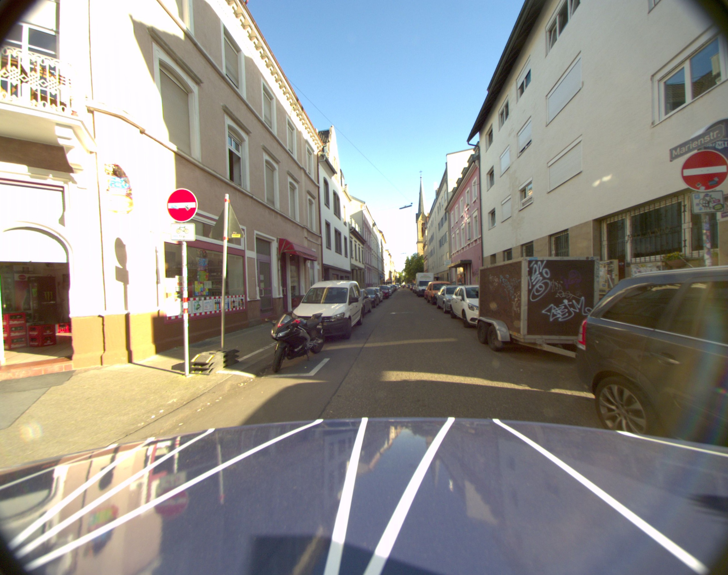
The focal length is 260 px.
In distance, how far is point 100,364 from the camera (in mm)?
5026

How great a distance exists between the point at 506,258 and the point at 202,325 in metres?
15.9

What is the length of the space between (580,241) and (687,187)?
226 inches

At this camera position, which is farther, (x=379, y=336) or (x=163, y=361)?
(x=379, y=336)

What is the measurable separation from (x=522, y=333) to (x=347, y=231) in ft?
78.2

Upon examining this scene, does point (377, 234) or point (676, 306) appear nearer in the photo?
point (676, 306)

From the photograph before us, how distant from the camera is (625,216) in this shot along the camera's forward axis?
23.8ft

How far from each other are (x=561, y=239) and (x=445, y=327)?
6.13 metres

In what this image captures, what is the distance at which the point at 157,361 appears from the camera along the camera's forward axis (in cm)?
589

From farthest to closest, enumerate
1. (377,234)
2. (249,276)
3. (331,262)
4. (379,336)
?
1. (377,234)
2. (331,262)
3. (249,276)
4. (379,336)

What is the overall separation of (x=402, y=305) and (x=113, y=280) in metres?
18.5

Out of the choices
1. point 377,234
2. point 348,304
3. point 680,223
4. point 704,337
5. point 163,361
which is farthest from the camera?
point 377,234

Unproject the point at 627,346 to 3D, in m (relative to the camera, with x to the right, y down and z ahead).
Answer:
(2.42, 0.52, 2.37)

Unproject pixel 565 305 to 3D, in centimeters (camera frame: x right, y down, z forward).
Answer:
(372, 29, 474)

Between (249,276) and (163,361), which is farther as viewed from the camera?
(249,276)

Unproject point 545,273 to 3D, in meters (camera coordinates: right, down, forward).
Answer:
(3.36, -0.31, 4.78)

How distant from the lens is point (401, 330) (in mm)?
9826

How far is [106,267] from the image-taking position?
16.8 feet

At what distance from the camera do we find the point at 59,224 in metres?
4.78

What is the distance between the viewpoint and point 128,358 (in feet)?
17.3

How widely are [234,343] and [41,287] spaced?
266 inches

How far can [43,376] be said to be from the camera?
4544mm

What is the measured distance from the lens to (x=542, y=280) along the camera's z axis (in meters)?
4.78
